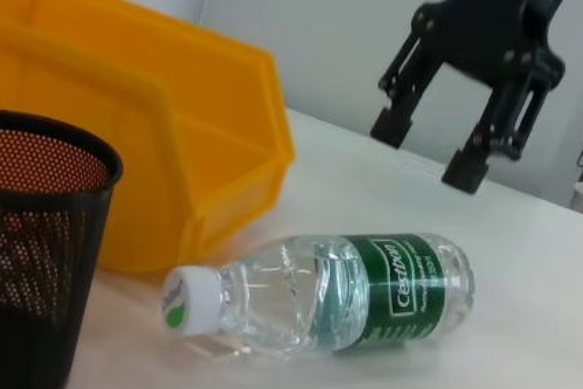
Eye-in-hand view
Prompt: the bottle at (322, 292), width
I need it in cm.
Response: 6.1

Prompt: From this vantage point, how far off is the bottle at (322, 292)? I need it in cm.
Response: 41.8

